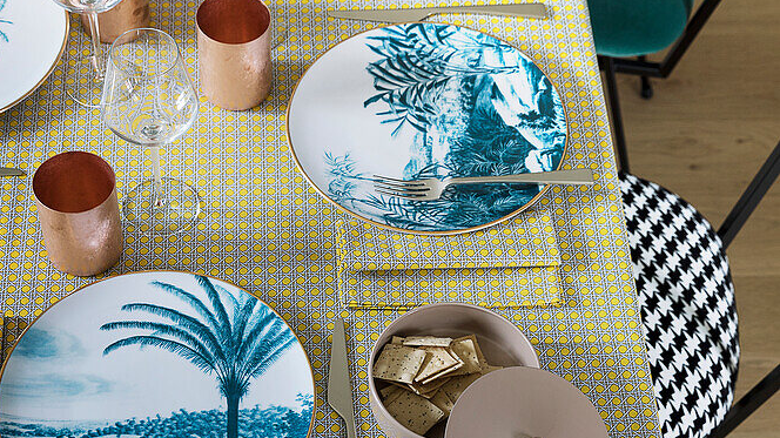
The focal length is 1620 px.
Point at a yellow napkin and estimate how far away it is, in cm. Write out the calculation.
Pixel: (450, 265)
Edge pixels: (340, 268), (559, 262)
Span in the image = √((559 - 340)² + (268 - 262)²) = 219 px
Physical span ≈ 20.0 cm
Depth = focal length · physical span / span in the image = 1620 · 20.0 / 219 = 147.9 cm
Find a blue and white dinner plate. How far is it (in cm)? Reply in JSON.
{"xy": [154, 403], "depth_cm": 139.7}
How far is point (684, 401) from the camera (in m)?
1.836
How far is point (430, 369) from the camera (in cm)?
138.3
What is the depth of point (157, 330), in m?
1.427
